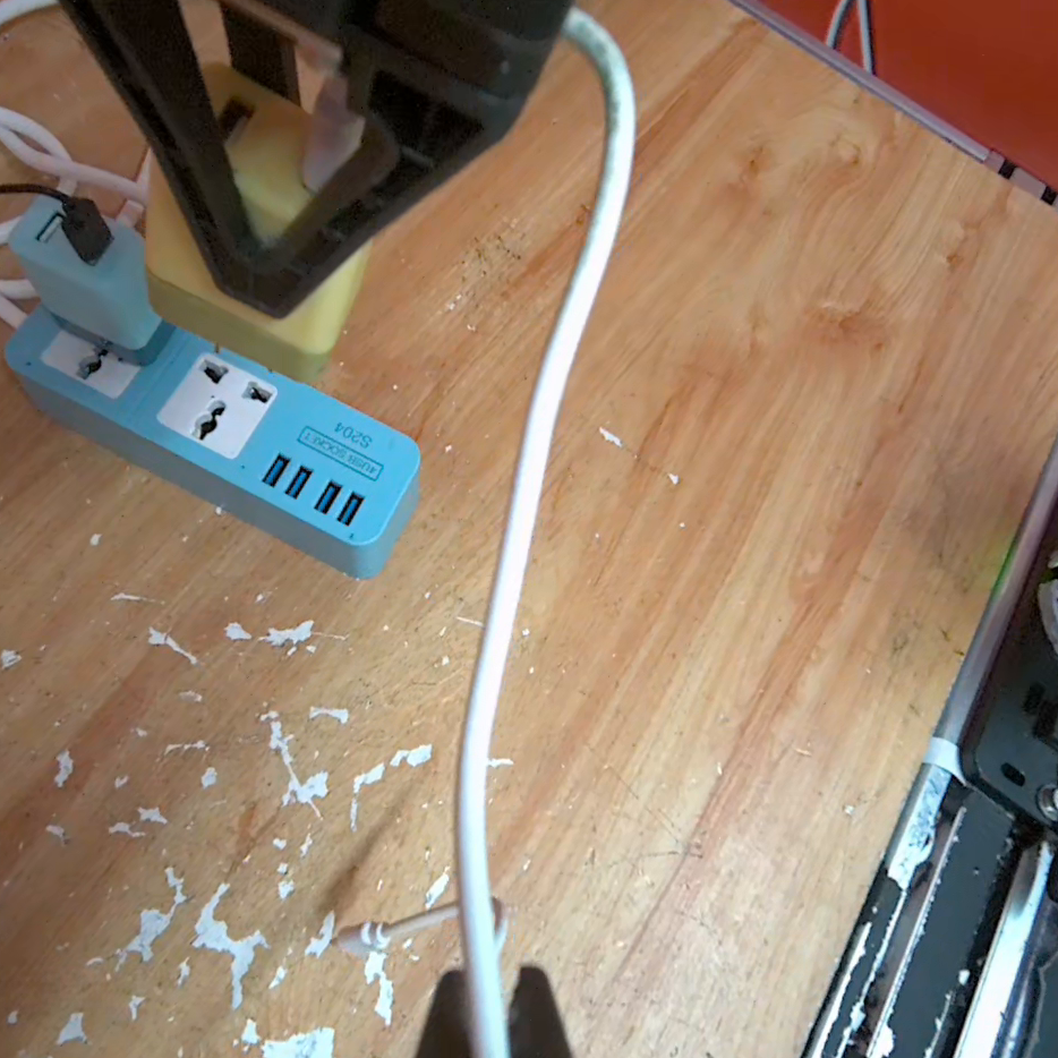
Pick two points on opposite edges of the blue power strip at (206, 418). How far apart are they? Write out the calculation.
Physical size ≈ 16.2 cm
Endpoints: (24, 325), (407, 520)
Size in pixels = √((407 − 24)² + (520 − 325)²) = 430 px
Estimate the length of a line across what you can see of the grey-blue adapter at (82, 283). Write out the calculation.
Physical size ≈ 4.1 cm
Endpoints: (60, 318), (121, 224)
Size in pixels = √((121 − 60)² + (318 − 224)²) = 112 px
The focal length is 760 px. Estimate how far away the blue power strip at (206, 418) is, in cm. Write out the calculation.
Depth = focal length × physical size ÷ size in pixels = 760 × 16.2 ÷ 430 = 28.6 cm
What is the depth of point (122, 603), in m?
0.293
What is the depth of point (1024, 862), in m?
0.311
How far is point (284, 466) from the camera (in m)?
0.292
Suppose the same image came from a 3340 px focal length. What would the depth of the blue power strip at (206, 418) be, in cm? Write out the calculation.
Depth = focal length × physical size ÷ size in pixels = 3340 × 16.2 ÷ 430 = 125.8 cm
